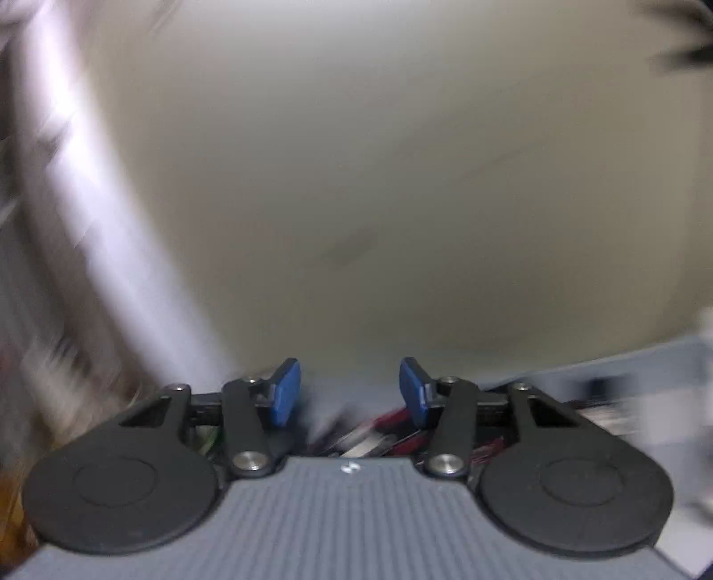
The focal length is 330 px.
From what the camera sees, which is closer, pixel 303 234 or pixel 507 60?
pixel 507 60

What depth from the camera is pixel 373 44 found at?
238 mm

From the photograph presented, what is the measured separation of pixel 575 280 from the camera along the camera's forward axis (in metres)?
0.258

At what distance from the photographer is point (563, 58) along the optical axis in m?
0.173

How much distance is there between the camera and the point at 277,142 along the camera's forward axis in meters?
0.336

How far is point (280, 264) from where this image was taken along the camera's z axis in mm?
418

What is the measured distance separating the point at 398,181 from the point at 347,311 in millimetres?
170

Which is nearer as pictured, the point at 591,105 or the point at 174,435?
the point at 174,435

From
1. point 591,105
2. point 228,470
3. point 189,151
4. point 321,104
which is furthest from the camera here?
point 189,151

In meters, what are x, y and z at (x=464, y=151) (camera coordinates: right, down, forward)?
(0.090, -0.128, 0.255)

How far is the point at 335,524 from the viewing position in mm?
46

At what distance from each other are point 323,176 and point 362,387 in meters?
0.288

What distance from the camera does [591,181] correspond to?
213 millimetres

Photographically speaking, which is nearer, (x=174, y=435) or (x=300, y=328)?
(x=174, y=435)

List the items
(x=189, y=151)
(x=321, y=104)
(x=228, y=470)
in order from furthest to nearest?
1. (x=189, y=151)
2. (x=321, y=104)
3. (x=228, y=470)

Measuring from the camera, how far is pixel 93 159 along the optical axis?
1.734 feet

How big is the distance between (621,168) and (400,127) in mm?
201

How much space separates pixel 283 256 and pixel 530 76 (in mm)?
341

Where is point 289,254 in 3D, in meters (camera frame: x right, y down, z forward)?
(-0.088, -0.055, 0.401)

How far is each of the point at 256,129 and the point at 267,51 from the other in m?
0.097

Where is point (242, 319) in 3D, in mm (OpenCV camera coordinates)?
(-193, 34, 515)

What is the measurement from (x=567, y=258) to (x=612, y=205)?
0.217ft

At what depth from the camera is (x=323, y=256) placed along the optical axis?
1.241ft
